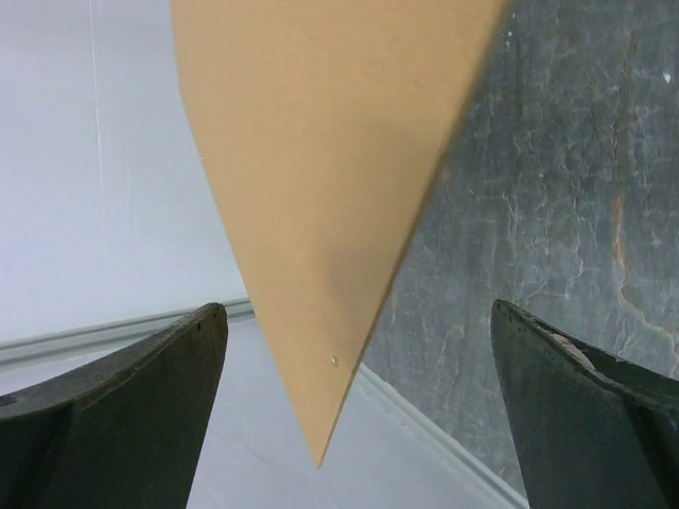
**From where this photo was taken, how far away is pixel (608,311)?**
335 millimetres

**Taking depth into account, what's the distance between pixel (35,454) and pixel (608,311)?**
365 millimetres

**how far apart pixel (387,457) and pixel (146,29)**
628 millimetres

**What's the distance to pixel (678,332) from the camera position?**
299 millimetres

